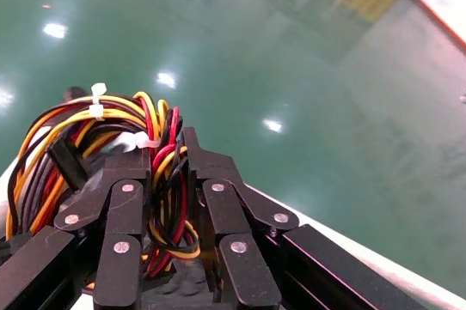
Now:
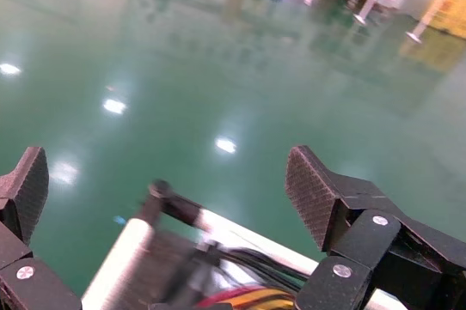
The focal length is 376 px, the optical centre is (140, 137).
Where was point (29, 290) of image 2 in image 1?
on the gripper
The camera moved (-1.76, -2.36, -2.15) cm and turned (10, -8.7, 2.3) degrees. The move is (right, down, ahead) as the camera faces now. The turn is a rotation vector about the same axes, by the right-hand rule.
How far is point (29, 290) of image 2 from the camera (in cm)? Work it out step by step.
Match in image 1: it moves with the camera, so can't triangulate
Depth by eye ≈ 7.8 cm
